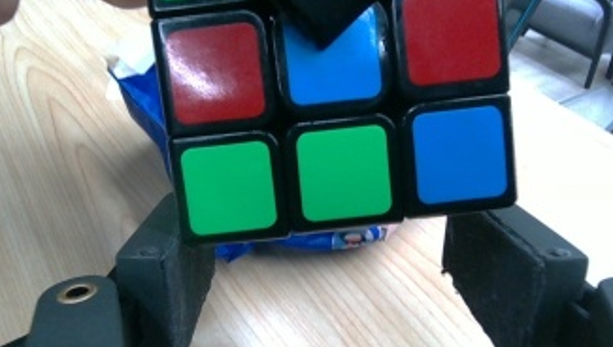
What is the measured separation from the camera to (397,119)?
0.218 feet

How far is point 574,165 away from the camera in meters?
0.356

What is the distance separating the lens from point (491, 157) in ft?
0.218

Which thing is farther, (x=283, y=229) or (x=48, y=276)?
(x=48, y=276)

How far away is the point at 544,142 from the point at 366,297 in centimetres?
27.8

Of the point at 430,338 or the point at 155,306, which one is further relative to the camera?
the point at 430,338

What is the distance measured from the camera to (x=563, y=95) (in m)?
2.604

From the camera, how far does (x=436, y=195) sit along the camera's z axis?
0.223 ft

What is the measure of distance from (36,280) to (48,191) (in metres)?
0.051

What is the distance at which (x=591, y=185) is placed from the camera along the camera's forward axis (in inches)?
13.16

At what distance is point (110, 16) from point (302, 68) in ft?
1.155

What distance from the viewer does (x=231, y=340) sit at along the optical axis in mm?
158

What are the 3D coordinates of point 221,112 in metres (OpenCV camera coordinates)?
(-0.014, -0.010, 0.066)

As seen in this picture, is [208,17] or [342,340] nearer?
[208,17]

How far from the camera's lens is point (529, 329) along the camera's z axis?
0.070m

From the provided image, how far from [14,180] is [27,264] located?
53 mm

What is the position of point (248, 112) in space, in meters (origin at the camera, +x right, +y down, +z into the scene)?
(-0.009, -0.010, 0.066)

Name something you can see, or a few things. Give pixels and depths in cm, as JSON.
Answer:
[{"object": "cube", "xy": [336, 119], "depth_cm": 6.6}]
